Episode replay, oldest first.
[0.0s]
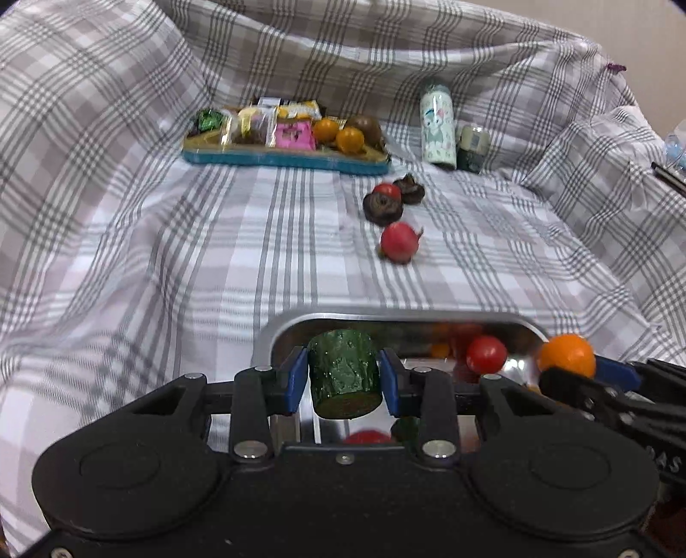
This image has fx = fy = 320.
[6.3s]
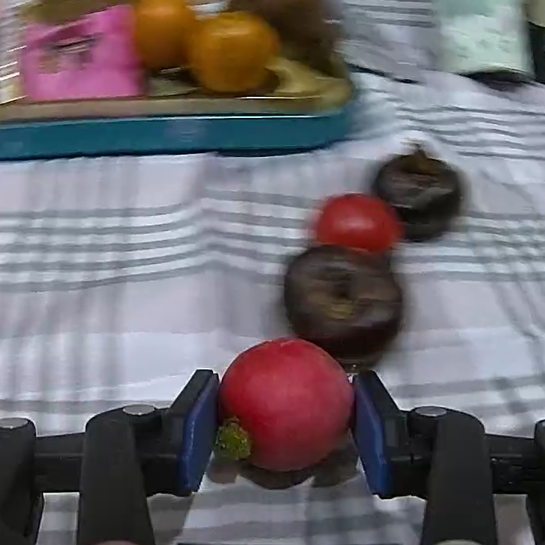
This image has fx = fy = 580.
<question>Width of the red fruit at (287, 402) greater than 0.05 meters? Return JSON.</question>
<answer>{"value": false}</answer>
